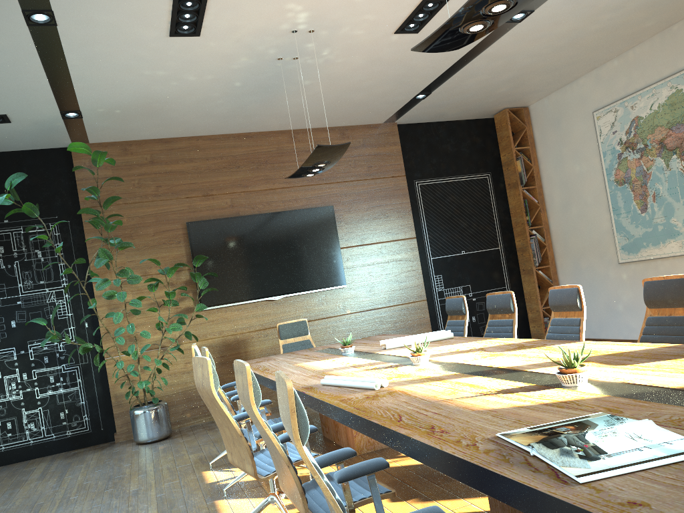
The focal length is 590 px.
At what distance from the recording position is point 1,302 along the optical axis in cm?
705

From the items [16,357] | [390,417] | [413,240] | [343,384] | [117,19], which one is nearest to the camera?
[390,417]

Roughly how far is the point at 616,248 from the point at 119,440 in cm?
684

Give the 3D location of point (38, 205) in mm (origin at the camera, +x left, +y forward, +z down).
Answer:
(3503, 6828, -905)

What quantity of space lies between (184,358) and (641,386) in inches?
242

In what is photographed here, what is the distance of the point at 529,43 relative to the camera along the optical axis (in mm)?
6475

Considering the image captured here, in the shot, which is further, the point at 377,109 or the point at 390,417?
the point at 377,109

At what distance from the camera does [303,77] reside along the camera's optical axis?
6.39 metres

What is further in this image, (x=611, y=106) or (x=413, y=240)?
(x=413, y=240)

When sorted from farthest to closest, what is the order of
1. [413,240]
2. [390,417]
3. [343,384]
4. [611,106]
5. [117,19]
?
1. [413,240]
2. [611,106]
3. [117,19]
4. [343,384]
5. [390,417]

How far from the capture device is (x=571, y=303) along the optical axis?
4.62 m

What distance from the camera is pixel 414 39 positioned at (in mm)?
5871

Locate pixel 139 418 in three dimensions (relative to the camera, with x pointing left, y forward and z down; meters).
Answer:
(2.33, 6.79, 1.54)

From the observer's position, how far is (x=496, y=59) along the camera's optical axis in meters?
6.81

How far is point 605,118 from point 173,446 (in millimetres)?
6721

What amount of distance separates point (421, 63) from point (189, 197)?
11.1ft

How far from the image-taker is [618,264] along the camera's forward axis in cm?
793

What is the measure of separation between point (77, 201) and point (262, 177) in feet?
7.74

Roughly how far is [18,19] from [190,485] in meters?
3.79

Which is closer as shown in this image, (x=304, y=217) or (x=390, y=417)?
(x=390, y=417)

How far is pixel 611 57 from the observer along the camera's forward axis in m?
7.45

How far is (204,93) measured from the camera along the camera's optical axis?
638 cm

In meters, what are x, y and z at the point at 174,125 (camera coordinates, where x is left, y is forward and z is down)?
(2.06, 7.24, -1.94)
